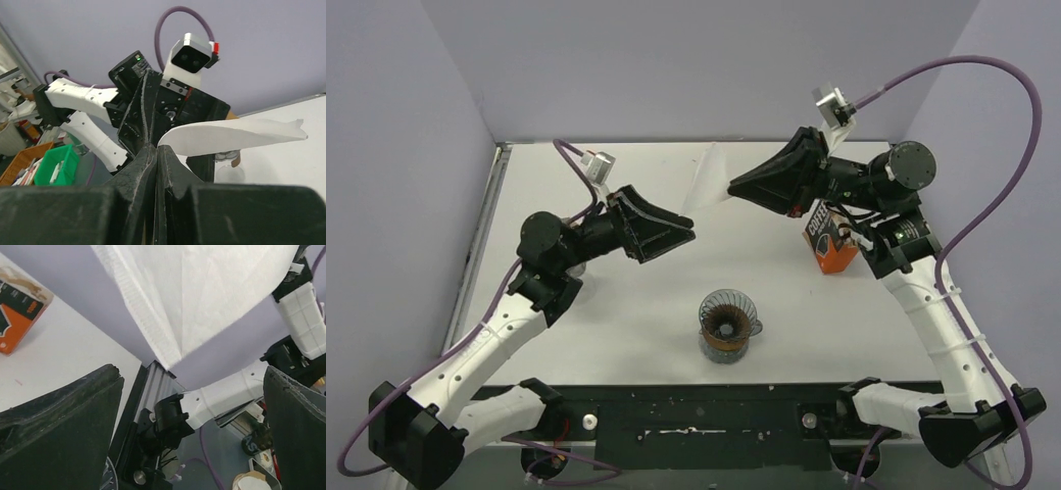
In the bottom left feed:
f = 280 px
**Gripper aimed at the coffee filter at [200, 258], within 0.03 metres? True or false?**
False

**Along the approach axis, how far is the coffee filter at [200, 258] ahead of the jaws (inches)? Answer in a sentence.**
The approach-axis offset between the TCP and the coffee filter at [200, 258] is 0.4 inches.

